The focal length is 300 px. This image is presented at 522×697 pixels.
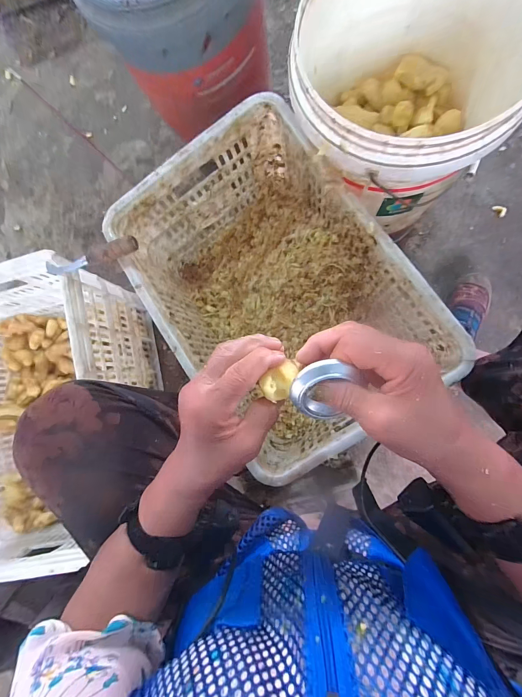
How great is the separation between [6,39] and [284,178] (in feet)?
3.225

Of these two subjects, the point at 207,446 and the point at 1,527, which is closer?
the point at 207,446

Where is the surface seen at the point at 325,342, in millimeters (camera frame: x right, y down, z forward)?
(56, -5, 262)

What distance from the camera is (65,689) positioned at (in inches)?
8.78

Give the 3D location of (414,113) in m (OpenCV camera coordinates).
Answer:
(0.270, -0.413, 0.524)

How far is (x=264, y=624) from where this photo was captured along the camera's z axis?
0.247m

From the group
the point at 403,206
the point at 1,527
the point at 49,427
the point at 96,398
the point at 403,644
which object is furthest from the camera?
the point at 1,527

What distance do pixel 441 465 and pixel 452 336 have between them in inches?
10.31

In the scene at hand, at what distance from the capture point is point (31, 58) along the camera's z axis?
85.7 centimetres

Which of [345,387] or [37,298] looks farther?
[37,298]

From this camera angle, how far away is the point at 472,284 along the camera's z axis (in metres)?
0.634

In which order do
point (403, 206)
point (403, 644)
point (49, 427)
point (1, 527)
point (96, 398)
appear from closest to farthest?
point (403, 644), point (49, 427), point (96, 398), point (403, 206), point (1, 527)

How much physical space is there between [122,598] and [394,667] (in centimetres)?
23.1

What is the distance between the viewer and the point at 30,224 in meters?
0.849

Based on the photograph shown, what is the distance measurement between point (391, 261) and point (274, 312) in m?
0.262

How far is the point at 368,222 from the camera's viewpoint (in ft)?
1.410

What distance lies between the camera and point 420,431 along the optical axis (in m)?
0.203

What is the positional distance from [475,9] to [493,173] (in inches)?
13.76

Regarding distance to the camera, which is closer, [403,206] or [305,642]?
[305,642]

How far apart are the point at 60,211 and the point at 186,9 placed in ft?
2.043

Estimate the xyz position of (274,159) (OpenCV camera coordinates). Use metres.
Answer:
(0.026, -0.377, 0.597)

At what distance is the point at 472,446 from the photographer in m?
0.208

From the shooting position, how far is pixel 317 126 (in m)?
0.385
